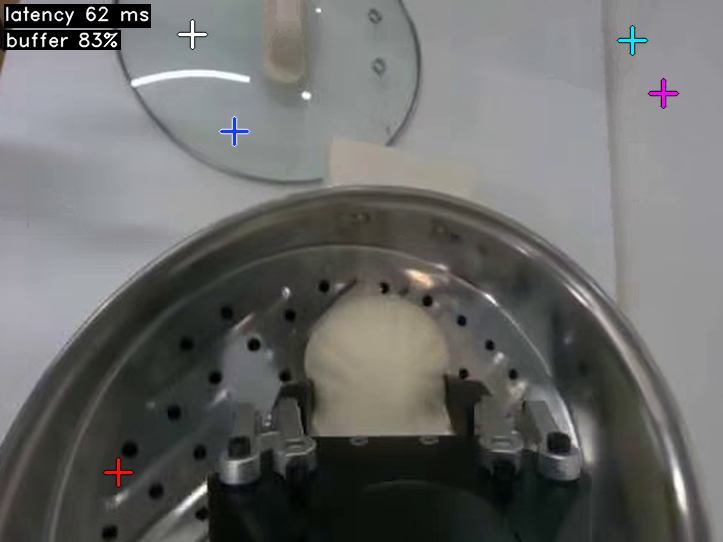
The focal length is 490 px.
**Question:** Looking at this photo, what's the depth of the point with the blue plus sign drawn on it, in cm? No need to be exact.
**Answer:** About 43 centimetres.

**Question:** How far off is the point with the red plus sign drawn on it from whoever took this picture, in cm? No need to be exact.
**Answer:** About 22 centimetres.

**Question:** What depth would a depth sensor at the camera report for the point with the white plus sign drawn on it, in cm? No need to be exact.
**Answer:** About 44 centimetres.

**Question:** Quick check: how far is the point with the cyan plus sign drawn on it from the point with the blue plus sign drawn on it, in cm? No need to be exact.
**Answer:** About 46 centimetres.

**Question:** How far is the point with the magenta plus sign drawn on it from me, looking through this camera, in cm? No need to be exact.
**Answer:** About 50 centimetres.

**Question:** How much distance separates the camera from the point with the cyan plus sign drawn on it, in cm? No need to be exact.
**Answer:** About 55 centimetres.

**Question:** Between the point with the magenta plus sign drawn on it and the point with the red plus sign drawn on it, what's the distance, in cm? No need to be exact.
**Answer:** About 58 centimetres.

